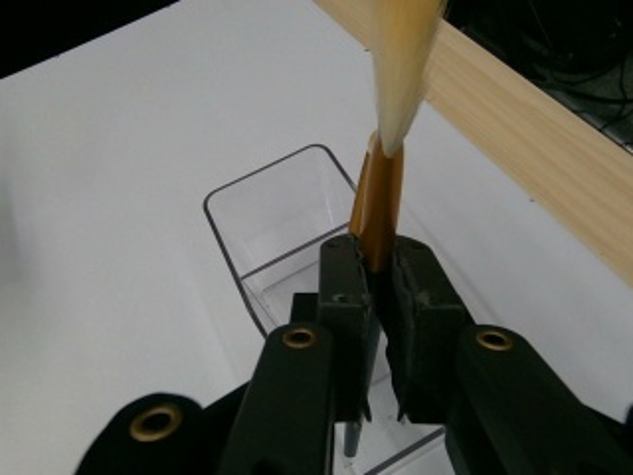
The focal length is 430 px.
Measured in 3D, the distance from the bare wooden strip near [580, 187] to point [590, 70] is 1.327 m.
The 3D distance between point [495, 270] and point [175, 287] comes to 0.208 m.
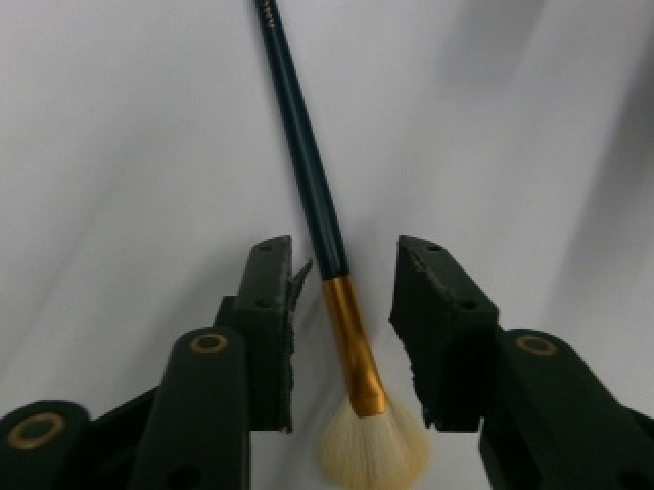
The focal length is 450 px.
Measured in 3D, the distance from point [514, 237] to the fan brush near [344, 337] is 0.058 m.
The 3D distance between point [489, 215] and point [180, 137] comes to 0.090 m.
